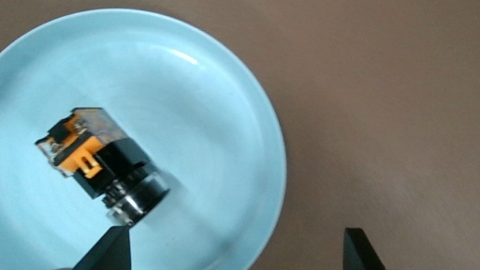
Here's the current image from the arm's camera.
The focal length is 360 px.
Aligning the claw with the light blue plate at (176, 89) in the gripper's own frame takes 4 centimetres left and 7 centimetres up.
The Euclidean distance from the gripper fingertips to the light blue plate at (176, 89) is 10 centimetres.
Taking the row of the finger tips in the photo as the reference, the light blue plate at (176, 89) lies above it.
